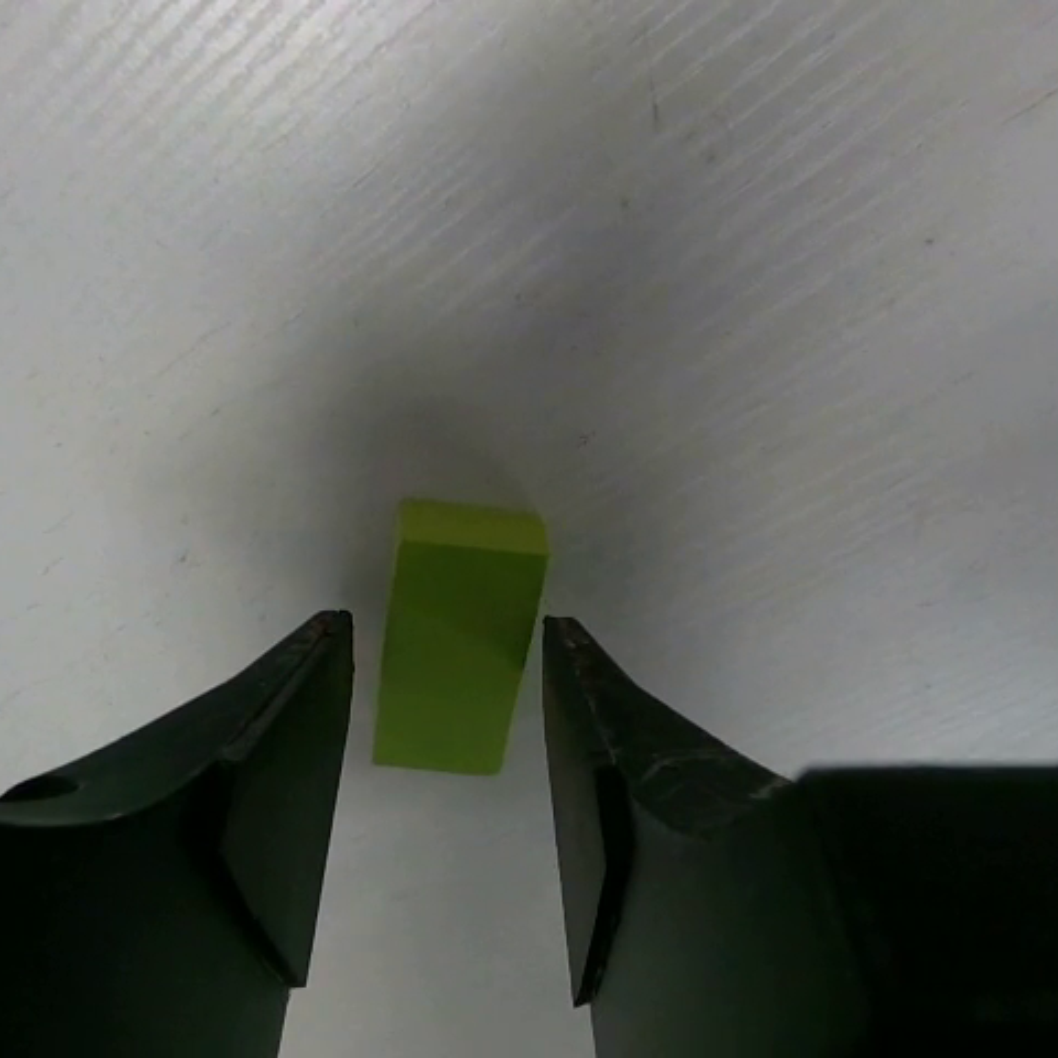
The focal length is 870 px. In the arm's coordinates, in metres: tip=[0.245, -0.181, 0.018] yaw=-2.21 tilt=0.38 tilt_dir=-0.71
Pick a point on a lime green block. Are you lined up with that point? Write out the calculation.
Lime green block: pixel (470, 574)
Going straight down, the gripper lands at: (443, 634)
Gap right in the image ≈ 0.004 m
Gap up in the image ≈ 0.016 m
Image right, in the arm's axes = (cos(yaw), sin(yaw)) = (cos(-2.21), sin(-2.21)) = (-0.597, -0.803)
Image up, in the arm's axes = (-sin(yaw), cos(yaw)) = (0.803, -0.597)
Move = gap right · image right + gap up · image up = 0.004 · (-0.597, -0.803) + 0.016 · (0.803, -0.597) = (0.010, -0.013) m
Target = tip + move = (0.245, -0.181) + (0.010, -0.013) = (0.255, -0.194) m
Length of the move = √(0.010² + (-0.013)²) = 0.016 m
Lined up (within 0.02 m)? 0.016 < 0.02, so yes
